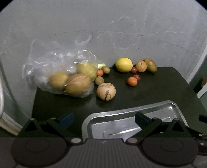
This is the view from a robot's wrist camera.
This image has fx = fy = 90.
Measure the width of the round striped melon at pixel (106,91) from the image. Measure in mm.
It's about 47mm across.
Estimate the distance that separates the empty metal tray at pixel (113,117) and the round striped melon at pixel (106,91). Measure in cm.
Best guess: 6.3cm.
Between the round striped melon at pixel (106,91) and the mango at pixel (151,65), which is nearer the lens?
The round striped melon sits closer.
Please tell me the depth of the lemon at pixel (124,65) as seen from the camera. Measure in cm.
It's roughly 30.1cm from the lens.
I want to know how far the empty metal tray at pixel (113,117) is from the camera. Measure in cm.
Depth: 19.7cm.
